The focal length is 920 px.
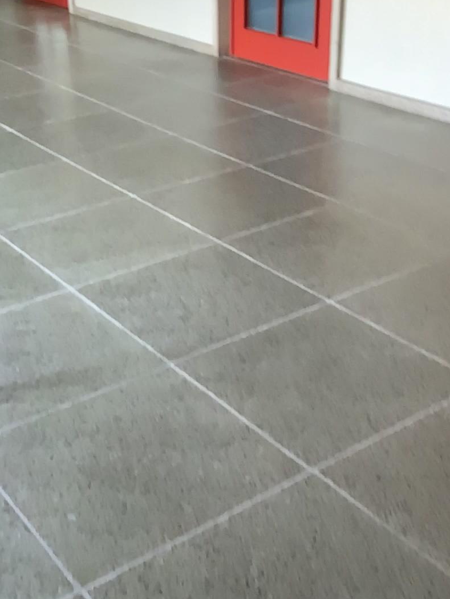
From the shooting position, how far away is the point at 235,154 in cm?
477

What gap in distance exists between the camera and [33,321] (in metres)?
3.19

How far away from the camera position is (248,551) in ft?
7.19

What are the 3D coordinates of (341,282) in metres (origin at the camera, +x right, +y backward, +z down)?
(0.44, -3.43, -0.06)

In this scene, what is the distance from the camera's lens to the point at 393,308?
3.25m

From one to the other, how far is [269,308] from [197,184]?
4.21 ft

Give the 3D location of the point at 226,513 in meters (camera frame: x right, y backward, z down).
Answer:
(0.00, -2.31, 0.53)

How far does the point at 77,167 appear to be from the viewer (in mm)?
4623

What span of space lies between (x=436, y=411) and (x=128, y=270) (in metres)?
1.37

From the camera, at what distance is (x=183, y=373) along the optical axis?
290 cm

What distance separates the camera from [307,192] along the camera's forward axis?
168 inches

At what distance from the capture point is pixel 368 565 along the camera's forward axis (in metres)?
2.15

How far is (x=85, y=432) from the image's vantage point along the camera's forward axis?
2.62 m

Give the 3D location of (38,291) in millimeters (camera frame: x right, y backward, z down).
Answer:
(-691, -3389, -30)
